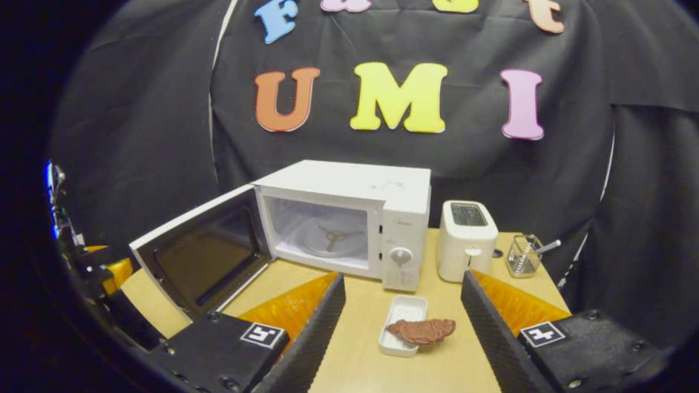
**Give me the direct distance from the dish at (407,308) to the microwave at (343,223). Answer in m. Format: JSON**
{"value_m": 0.382}

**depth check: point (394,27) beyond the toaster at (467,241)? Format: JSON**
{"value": true}

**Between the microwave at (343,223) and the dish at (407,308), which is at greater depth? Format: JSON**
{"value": "microwave"}

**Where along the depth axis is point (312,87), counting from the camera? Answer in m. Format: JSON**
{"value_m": 0.881}

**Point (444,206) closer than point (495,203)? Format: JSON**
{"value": true}

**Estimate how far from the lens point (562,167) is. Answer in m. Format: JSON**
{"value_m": 0.617}

